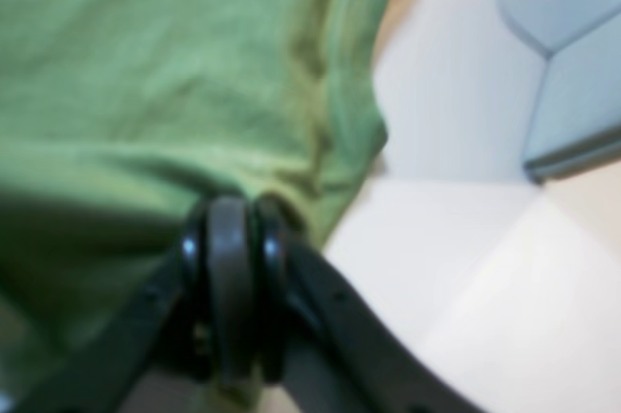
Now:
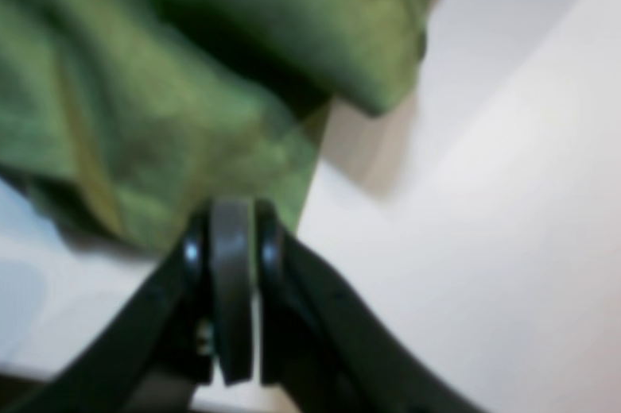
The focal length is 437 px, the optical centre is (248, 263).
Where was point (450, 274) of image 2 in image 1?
out of view
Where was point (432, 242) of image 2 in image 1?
out of view
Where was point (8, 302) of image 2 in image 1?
out of view
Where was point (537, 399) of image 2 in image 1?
out of view
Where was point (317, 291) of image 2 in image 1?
on the gripper
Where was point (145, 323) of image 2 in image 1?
on the gripper
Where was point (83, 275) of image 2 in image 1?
out of view
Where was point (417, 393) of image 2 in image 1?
on the gripper
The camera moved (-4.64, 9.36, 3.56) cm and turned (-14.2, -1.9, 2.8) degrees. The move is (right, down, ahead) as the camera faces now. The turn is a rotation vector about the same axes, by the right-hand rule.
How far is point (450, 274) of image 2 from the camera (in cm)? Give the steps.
Same point in image 1: out of view, so can't triangulate
Estimated depth: about 20.1 cm
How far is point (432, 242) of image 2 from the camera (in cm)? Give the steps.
Same point in image 1: out of view, so can't triangulate
Estimated depth: about 19.7 cm
